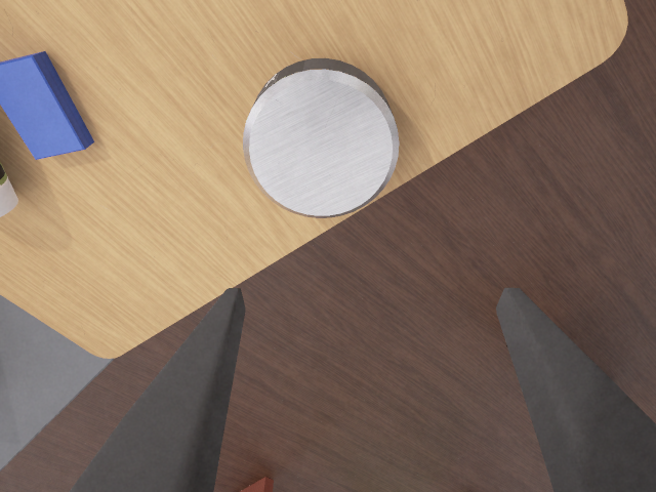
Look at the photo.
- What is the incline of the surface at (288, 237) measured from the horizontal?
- 0°
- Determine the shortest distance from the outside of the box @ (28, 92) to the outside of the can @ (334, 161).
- 9.7 cm
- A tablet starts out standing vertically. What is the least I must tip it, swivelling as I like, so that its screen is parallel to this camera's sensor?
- 55°
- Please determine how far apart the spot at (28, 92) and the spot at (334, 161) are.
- 17.1 cm
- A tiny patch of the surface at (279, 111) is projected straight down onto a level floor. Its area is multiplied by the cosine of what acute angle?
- 0°
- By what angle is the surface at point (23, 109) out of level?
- 0°
